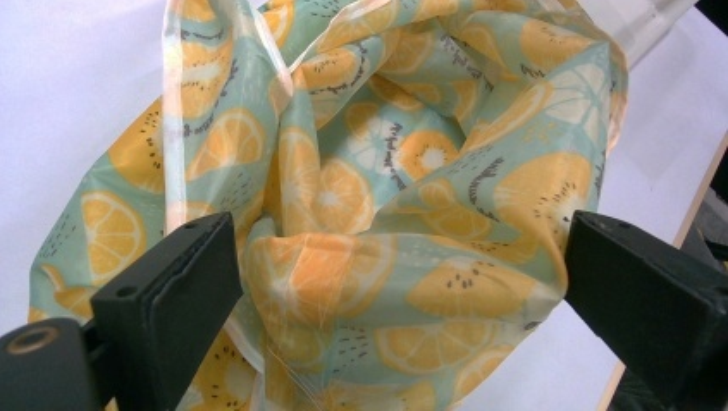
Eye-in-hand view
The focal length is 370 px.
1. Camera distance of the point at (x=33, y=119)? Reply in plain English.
18.0 centimeters.
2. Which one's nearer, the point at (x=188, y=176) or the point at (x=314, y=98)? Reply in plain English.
The point at (x=188, y=176) is the nearer one.
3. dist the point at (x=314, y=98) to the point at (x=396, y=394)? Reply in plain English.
12.1 centimeters
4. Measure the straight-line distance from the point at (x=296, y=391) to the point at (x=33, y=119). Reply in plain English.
Looks like 18.9 centimeters.
